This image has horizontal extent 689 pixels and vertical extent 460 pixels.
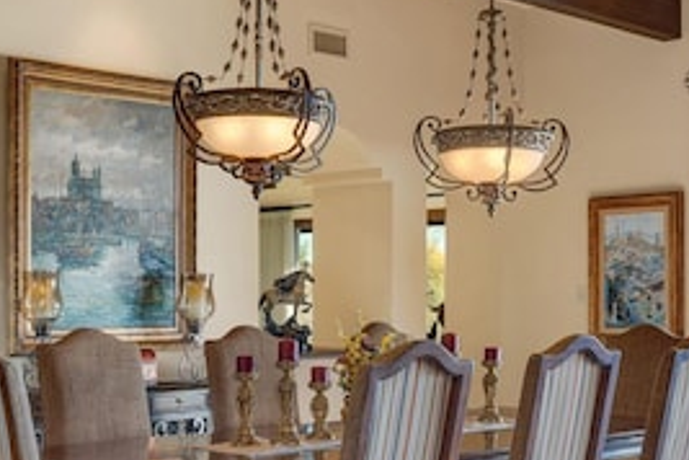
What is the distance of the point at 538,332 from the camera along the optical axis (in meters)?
8.03

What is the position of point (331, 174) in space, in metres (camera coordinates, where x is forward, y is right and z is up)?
(7.86, -0.08, 0.35)

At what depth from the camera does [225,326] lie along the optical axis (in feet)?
21.1

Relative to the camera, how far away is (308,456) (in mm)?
3893

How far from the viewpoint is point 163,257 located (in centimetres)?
615

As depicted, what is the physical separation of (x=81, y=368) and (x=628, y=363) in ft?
8.30

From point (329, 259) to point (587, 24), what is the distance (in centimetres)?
222

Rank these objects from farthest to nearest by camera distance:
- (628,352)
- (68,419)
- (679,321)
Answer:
(679,321), (628,352), (68,419)

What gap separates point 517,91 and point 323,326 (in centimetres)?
201

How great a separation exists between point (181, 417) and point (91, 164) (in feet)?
4.22

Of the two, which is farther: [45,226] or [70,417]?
[45,226]

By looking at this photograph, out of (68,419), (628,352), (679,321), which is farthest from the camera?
(679,321)

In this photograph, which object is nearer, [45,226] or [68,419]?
[68,419]

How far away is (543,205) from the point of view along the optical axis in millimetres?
8068

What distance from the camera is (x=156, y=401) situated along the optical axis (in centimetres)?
560

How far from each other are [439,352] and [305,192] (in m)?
9.20

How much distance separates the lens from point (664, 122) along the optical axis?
7.47 metres

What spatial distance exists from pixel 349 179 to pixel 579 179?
146 centimetres

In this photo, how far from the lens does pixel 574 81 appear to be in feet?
26.0

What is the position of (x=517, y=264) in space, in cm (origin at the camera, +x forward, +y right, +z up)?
(819, 115, -24)

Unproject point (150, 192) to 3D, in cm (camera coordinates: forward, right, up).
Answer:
(609, -96, 18)

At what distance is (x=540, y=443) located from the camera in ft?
12.3

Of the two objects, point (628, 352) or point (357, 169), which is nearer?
point (628, 352)
